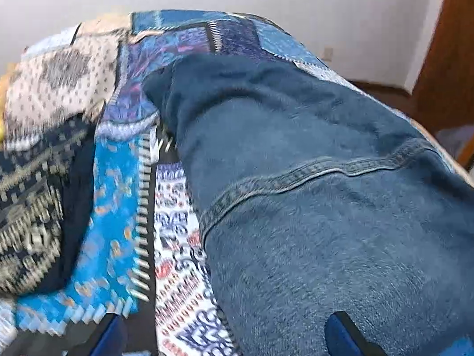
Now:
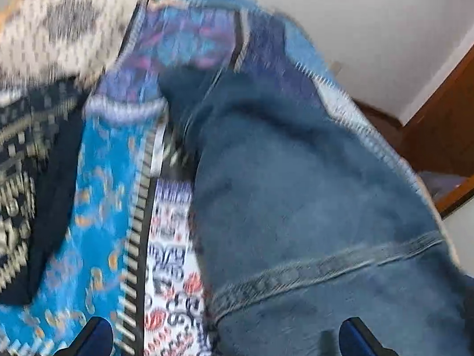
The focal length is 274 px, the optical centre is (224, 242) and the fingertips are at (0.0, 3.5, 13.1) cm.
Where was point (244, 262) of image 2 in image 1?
[212, 191]
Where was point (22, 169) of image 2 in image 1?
[48, 186]
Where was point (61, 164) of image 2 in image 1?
[79, 175]
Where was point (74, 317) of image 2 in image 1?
[98, 283]
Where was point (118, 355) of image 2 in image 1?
[134, 304]
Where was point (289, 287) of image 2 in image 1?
[247, 195]
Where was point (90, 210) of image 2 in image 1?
[106, 201]
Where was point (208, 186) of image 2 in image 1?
[186, 149]
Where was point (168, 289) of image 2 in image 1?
[173, 243]
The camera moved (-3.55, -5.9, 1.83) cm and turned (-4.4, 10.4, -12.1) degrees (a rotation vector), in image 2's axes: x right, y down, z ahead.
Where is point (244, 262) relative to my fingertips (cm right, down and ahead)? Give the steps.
Match in image 1: (212, 191)
Lens distortion: small
Without the rotation = (212, 191) rotated by (4.4, -10.4, 12.1) degrees = (175, 161)
Disparity in y = 161 - 262 = -101 px
Pixels from centre = 161 - 242 = -81 px
Depth = (focal length * move down - pixels from centre * move ahead) / disparity = (274 * (-5.9) - (-81) * 1.83) / (-101) = (-1616.6 - (-148.23)) / (-101) = -1468.37 / (-101) = 14.5 cm
Right of the camera = (x - centre x) * depth / focal length = (244 - 224) * 14.5 / 274 = 1.1 cm
Down from the camera = (y - centre y) * depth / focal length = (262 - 242) * 14.5 / 274 = 1.1 cm
From the fingertips = (right, down, depth) - fingertips = (1.1, 1.1, 14.5) - (0.0, 3.5, 13.1) = (1.1, -2.4, 1.4) cm
Between the fingers? no
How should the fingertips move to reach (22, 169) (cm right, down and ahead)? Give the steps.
Match in image 1: (48, 186)
Lens distortion: too large to triangulate
Depth by eye: about 19.7 cm
Right of the camera: about -18.9 cm
Down from the camera: about -6.8 cm
From the fingertips = (right, down, depth) - fingertips = (-18.9, -6.8, 19.7) - (0.0, 3.5, 13.1) = (-18.9, -10.3, 6.6) cm
Between the fingers? no
